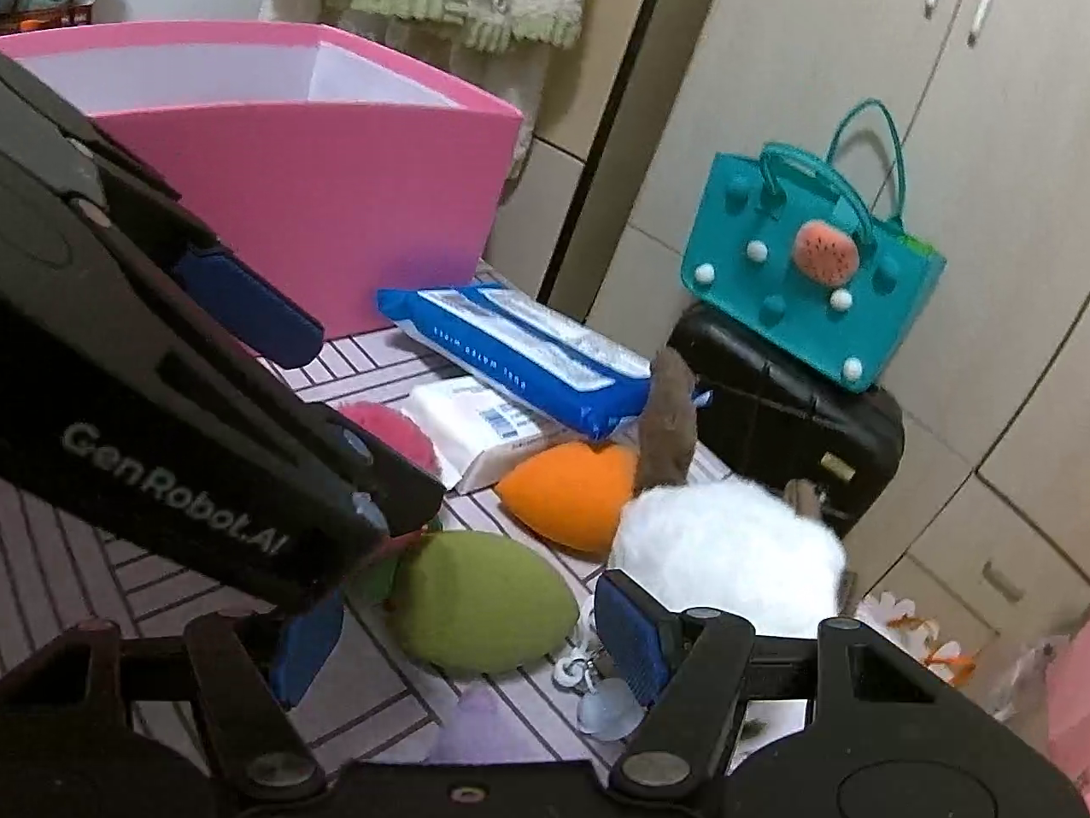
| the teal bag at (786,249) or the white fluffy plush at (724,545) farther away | the teal bag |
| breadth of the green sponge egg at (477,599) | 5.0 centimetres |
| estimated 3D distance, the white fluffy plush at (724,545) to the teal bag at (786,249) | 64.8 centimetres |
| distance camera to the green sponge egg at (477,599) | 16.0 centimetres |
